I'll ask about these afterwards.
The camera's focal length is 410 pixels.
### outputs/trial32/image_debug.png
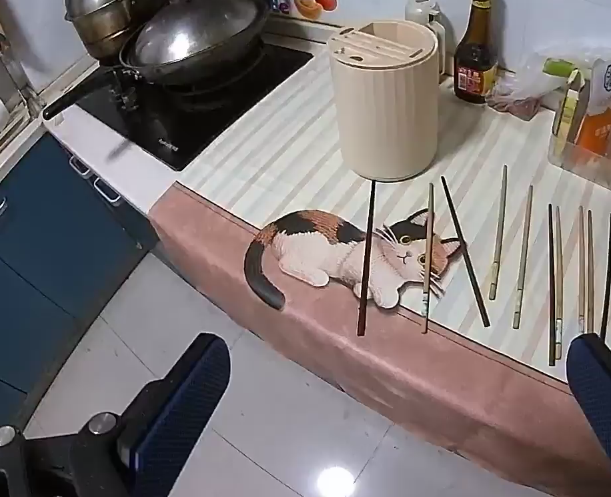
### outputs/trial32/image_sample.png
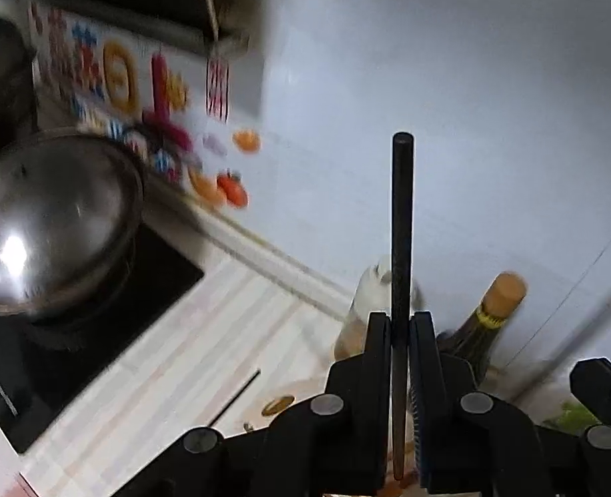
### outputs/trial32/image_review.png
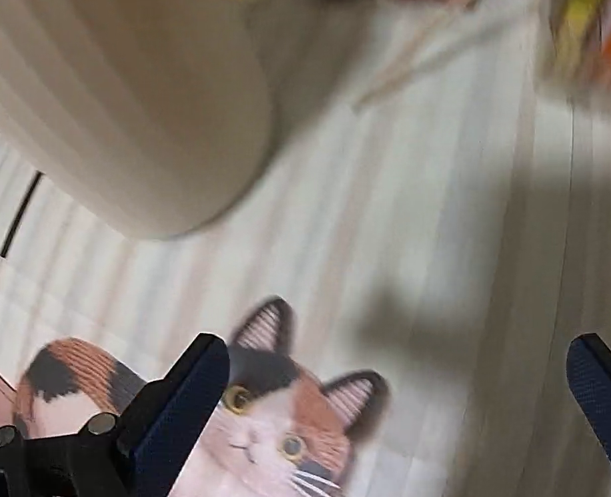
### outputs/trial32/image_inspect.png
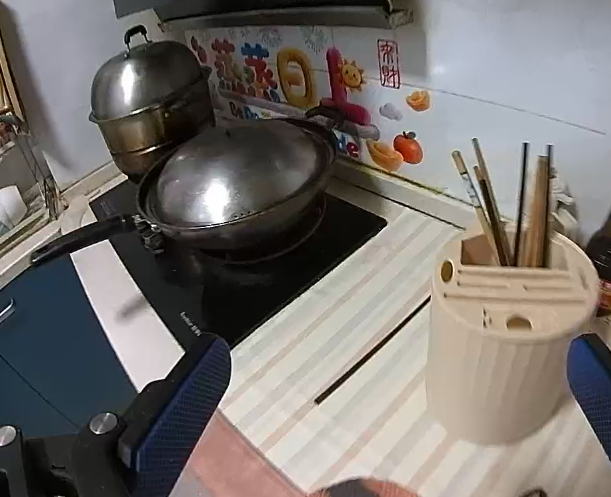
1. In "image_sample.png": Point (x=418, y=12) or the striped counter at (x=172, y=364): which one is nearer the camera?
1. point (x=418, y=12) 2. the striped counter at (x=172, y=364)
1.
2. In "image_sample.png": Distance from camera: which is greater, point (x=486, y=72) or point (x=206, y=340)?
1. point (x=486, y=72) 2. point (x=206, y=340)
2.
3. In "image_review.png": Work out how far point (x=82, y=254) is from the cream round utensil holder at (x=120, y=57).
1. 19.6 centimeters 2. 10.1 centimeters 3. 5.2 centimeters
1.
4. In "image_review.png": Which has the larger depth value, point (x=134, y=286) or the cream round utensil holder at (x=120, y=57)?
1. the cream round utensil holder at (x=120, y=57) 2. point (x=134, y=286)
2.
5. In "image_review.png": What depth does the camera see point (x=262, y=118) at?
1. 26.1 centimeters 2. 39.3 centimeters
1.
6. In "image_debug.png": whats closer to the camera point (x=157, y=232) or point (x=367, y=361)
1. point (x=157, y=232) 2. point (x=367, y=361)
2.
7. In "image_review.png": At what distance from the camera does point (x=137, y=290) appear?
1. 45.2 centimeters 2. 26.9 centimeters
2.
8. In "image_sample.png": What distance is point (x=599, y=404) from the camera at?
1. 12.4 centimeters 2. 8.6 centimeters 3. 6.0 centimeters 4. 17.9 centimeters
1.
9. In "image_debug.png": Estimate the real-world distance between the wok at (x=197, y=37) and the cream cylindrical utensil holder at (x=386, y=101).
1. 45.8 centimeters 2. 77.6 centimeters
1.
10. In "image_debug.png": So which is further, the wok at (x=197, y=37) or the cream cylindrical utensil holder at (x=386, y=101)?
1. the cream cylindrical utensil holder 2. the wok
2.
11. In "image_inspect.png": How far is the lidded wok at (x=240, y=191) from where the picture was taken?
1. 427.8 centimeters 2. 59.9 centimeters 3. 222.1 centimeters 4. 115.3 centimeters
2.
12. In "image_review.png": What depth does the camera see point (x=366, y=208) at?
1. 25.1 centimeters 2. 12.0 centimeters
1.
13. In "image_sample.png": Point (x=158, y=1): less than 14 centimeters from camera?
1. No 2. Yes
1.
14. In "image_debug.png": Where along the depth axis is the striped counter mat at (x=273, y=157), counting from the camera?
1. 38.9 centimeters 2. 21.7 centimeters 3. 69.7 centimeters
3.
